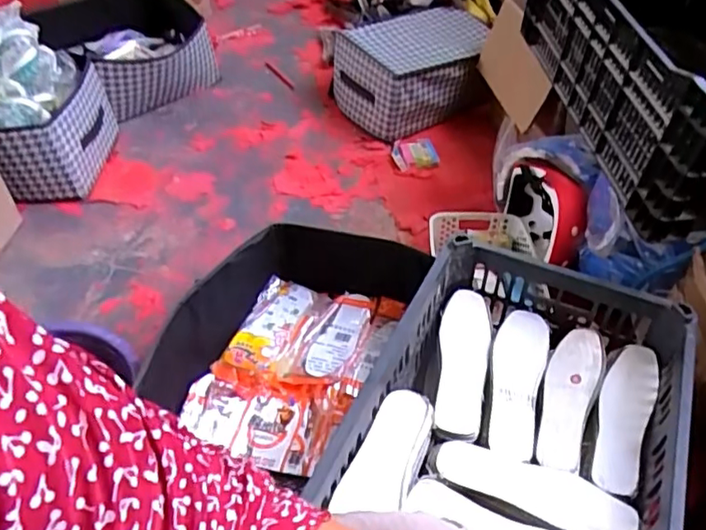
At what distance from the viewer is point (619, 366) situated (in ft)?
2.56

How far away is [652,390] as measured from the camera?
73.5cm

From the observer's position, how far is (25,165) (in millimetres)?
1334

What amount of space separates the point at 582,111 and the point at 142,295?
89.5 cm

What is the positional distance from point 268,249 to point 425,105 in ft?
2.24

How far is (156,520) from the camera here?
0.24 m

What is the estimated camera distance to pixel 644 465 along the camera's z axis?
2.149 feet

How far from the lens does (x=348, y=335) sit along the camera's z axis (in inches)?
39.43

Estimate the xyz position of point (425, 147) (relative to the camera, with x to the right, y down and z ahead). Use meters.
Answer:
(0.187, -0.292, 1.499)

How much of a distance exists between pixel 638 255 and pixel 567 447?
0.42 metres

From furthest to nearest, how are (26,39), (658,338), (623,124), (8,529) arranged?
(26,39)
(623,124)
(658,338)
(8,529)

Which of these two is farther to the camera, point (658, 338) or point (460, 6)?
point (460, 6)

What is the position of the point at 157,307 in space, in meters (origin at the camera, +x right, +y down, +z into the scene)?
(-0.380, 0.085, 1.229)

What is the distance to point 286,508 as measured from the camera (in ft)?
0.96

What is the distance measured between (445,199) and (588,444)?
778 millimetres

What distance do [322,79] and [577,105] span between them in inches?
45.02

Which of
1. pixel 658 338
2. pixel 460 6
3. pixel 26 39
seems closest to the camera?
pixel 658 338

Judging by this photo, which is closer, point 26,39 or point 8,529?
point 8,529

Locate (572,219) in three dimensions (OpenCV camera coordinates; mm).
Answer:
(431, -88, 1126)

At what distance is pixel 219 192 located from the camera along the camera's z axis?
4.859ft

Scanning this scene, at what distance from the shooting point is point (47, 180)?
4.515 feet

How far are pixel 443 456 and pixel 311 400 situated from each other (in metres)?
0.29
